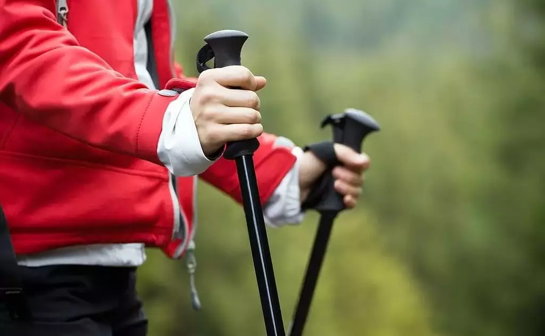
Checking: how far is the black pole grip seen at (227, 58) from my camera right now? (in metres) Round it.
About 0.98 m from the camera.
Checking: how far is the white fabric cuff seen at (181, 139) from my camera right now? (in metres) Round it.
About 0.94 m from the camera.
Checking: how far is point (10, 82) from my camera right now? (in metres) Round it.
About 0.96 m from the camera.
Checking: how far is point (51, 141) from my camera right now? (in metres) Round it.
About 1.05 m from the camera.
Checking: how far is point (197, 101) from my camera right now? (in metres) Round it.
About 0.95 m from the camera.
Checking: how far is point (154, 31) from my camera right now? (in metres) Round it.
About 1.23 m from the camera.
